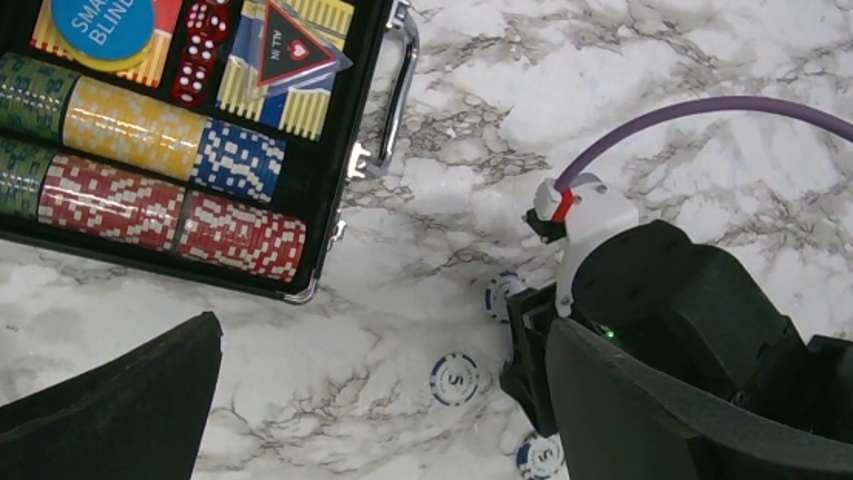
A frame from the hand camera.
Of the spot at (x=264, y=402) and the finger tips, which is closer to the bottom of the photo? The spot at (x=264, y=402).
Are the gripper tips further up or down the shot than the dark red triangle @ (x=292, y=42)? Down.
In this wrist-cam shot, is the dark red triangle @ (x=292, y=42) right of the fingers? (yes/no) No.
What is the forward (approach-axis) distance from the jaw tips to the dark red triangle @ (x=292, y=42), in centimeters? Approximately 25.1 cm.
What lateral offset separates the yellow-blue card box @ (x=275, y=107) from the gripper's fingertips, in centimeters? Left by 7.5 cm.
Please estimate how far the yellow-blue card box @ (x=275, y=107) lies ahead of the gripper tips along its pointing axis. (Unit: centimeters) Approximately 22.6 cm.
